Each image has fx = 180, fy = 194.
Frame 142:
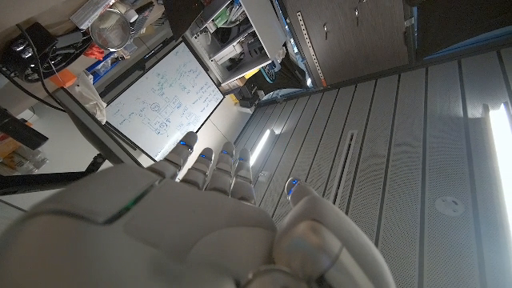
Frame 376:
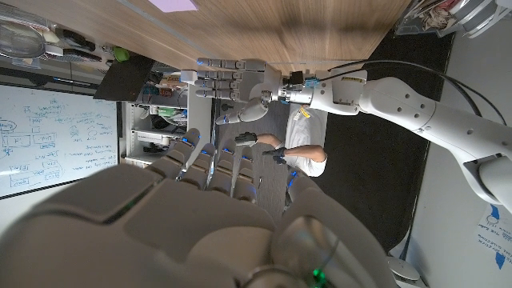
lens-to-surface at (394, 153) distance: 1.68 m
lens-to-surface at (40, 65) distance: 1.36 m
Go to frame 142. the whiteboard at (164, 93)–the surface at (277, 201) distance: 1.53 m
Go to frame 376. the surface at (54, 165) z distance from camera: 1.49 m
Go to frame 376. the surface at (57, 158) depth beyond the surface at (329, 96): 1.07 m
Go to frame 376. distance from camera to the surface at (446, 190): 1.35 m
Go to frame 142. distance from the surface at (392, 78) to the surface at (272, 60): 1.23 m
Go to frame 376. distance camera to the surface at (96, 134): 1.72 m
